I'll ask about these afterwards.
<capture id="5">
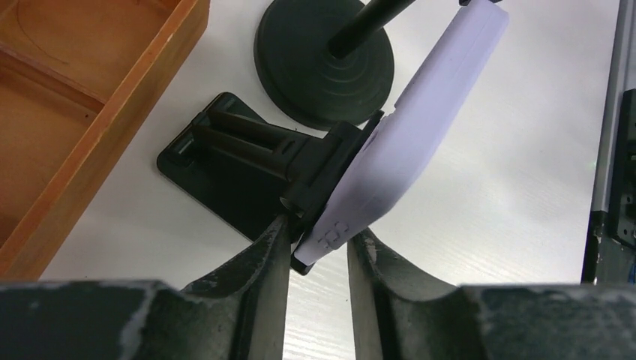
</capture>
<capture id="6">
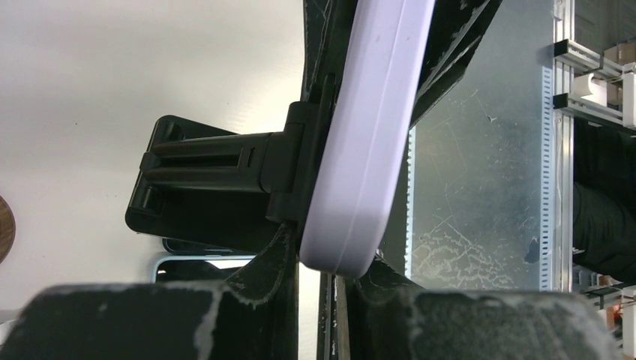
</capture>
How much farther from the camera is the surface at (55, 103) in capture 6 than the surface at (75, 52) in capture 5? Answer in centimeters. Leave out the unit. 10.0
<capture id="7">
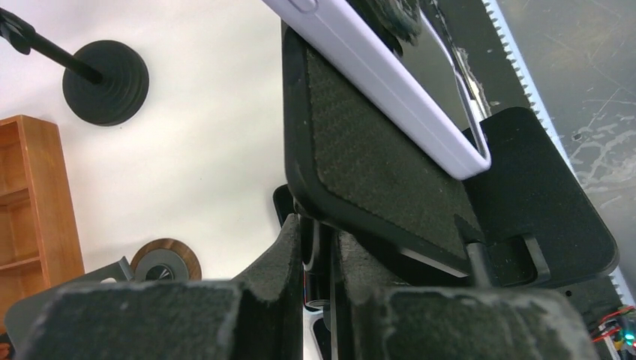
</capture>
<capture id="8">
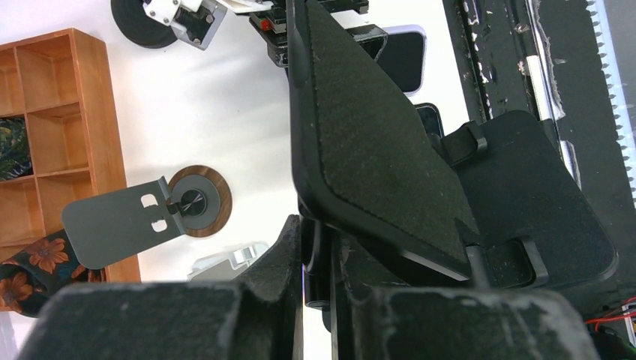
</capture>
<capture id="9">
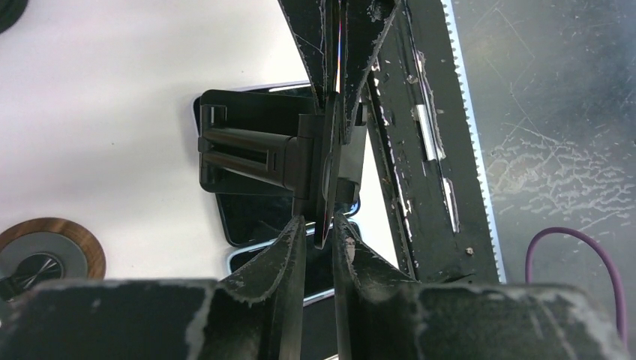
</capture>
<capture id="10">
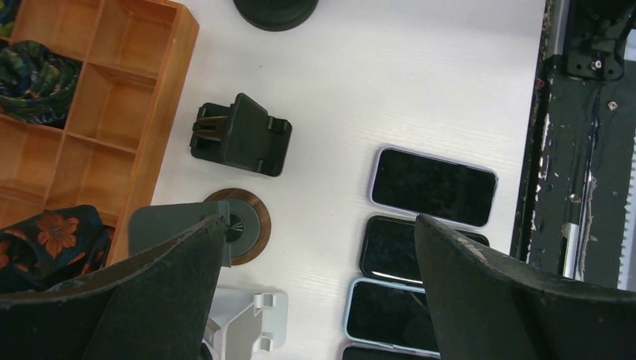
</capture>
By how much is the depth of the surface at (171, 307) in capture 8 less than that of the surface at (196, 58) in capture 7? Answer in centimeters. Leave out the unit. 38.5
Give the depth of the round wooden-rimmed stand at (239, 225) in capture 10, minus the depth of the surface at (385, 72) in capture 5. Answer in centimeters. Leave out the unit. 12.6
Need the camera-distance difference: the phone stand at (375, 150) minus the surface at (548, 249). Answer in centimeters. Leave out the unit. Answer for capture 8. -2.4
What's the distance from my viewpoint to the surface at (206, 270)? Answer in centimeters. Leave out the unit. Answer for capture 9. 33.4
